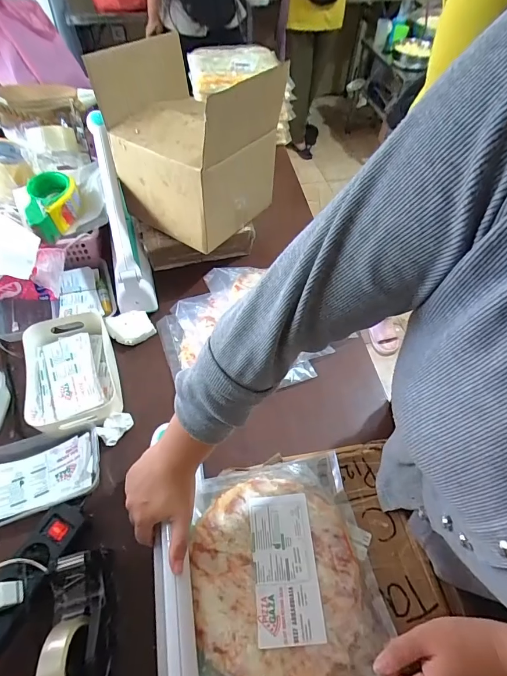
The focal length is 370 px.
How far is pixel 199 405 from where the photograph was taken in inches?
14.95

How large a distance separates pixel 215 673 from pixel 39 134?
3.306 feet

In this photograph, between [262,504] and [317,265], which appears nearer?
[317,265]

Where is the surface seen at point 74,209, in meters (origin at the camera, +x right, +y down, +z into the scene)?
(-0.359, -0.257, 0.741)

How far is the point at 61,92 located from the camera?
86.6cm

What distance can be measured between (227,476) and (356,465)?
17.7 centimetres

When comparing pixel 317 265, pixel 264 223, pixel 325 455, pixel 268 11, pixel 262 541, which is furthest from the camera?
pixel 268 11

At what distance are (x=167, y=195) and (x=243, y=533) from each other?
1.906 feet

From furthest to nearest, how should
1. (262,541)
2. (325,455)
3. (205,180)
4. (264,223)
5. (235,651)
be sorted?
(264,223) > (205,180) > (325,455) > (262,541) > (235,651)

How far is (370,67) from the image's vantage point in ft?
7.288

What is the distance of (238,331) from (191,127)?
0.525 meters

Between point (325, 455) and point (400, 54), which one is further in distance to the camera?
point (400, 54)

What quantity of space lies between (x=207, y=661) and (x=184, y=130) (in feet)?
2.540

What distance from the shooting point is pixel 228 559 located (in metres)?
0.431

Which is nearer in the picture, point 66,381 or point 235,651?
point 235,651

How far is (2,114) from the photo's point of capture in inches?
32.15

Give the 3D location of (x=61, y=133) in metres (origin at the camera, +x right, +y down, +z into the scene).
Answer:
(-0.431, -0.458, 0.828)

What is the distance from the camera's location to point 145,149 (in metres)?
0.656

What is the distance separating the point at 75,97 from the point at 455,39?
2.742ft

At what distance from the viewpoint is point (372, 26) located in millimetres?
2017

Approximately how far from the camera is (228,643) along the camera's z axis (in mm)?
382

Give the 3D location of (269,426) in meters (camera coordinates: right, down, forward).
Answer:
(0.028, 0.156, 0.653)

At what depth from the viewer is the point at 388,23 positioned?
2.022 m
